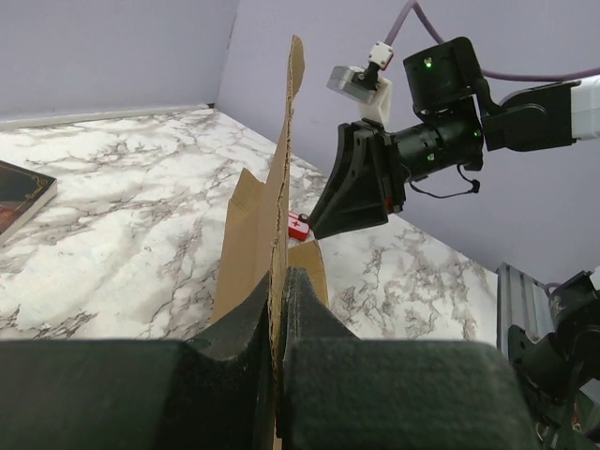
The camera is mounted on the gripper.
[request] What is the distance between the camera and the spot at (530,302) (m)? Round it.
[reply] about 0.65 m
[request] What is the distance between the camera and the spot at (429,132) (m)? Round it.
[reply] about 0.37 m
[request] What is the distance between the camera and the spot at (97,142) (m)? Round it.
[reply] about 0.55 m
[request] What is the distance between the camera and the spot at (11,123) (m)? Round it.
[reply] about 0.51 m
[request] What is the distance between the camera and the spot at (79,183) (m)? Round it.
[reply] about 0.46 m
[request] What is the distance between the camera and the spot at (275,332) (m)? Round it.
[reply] about 0.09 m
